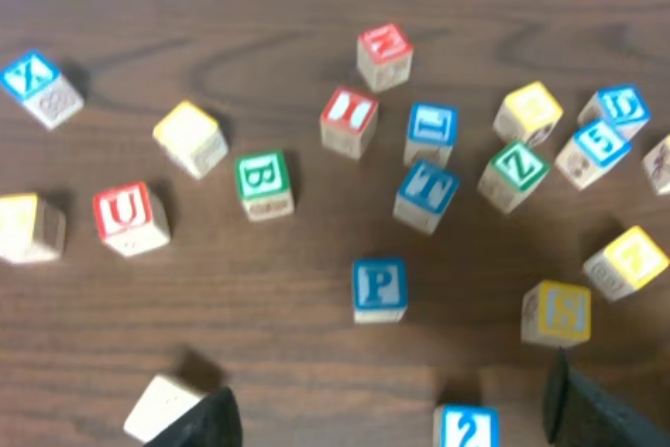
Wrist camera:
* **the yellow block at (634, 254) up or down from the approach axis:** Down.
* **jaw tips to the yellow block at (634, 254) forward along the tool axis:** 7.1 in.
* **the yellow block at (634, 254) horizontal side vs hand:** Right.
